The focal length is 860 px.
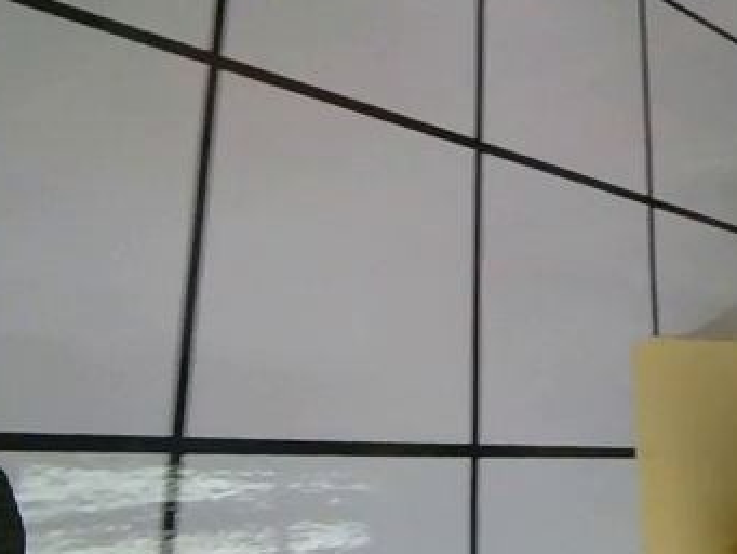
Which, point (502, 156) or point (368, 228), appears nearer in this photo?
point (368, 228)

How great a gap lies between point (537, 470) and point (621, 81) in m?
0.164

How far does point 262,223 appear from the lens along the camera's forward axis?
0.766ft

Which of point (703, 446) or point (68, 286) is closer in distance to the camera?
point (68, 286)

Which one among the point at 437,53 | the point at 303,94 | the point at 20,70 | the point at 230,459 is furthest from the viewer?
the point at 437,53

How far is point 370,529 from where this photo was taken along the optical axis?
0.244 meters

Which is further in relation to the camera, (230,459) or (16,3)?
(230,459)

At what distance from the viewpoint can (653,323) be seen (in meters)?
0.338

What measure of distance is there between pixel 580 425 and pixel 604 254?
66 mm

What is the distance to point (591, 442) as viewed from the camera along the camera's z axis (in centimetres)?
30.6

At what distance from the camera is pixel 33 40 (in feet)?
0.659

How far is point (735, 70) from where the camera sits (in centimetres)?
40.8

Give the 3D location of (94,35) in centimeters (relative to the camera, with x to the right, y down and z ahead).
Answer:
(-6.8, -5.9, 21.0)

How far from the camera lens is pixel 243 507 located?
22.2 cm

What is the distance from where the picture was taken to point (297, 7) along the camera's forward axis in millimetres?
248

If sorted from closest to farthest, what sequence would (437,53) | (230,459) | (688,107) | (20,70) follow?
1. (20,70)
2. (230,459)
3. (437,53)
4. (688,107)

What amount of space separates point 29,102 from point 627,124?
0.237 m

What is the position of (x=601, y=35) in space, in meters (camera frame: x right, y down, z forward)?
(0.096, -0.099, 0.340)

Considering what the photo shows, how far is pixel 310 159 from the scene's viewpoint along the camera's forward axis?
0.245m

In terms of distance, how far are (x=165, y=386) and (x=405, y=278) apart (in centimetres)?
8.2

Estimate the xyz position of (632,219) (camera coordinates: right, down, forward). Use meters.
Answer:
(0.106, -0.023, 0.338)

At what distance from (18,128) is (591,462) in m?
0.216

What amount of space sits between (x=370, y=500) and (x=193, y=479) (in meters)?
0.055
